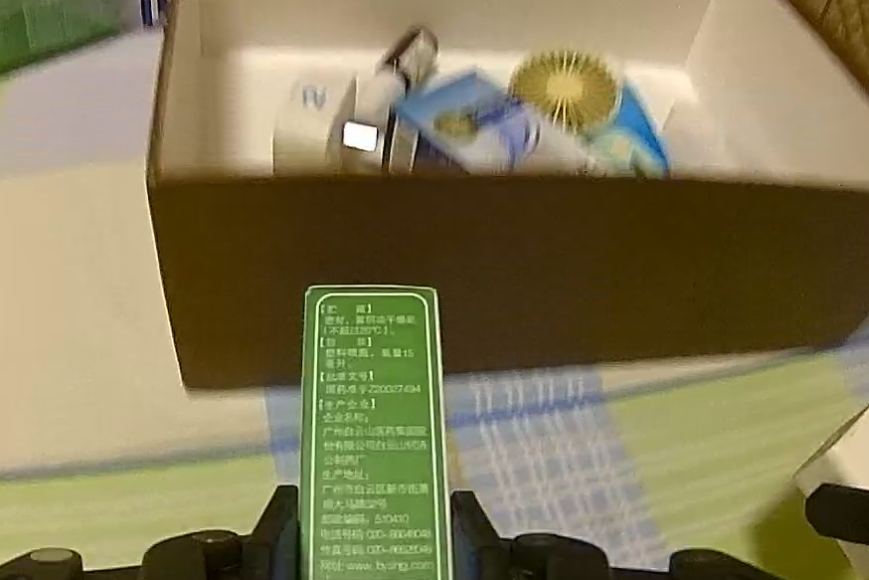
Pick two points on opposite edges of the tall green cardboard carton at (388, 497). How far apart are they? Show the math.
True span ≈ 2.9 cm
Edge pixels: (299, 497), (448, 497)
Span in the image = 448 - 299 = 149 px
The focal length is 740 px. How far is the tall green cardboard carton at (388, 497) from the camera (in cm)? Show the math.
Distance = focal length × true span / span in the image = 740 × 2.9 / 149 = 14.4 cm
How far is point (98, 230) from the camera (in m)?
0.343
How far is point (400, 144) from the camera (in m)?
0.363
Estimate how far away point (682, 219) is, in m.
0.244
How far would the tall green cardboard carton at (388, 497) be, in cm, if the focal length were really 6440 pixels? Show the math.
Distance = focal length × true span / span in the image = 6440 × 2.9 / 149 = 125.3 cm
